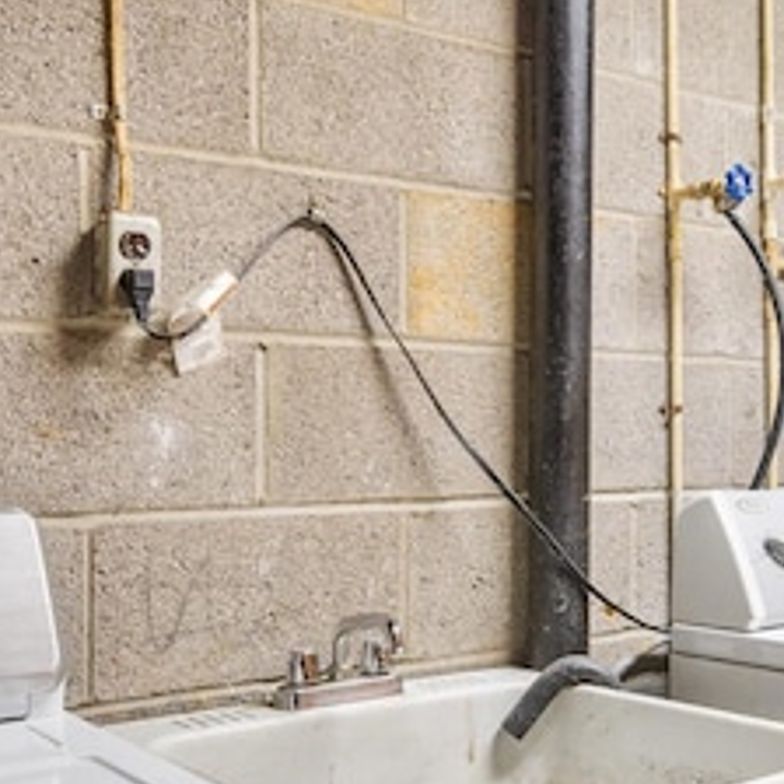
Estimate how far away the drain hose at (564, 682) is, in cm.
152.9
